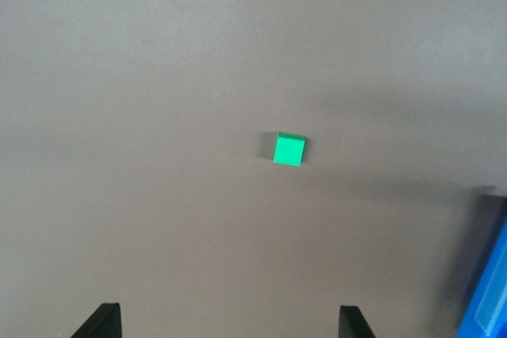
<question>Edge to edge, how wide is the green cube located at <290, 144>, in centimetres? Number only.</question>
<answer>3.7</answer>
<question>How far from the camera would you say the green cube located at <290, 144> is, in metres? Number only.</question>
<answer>0.478</answer>
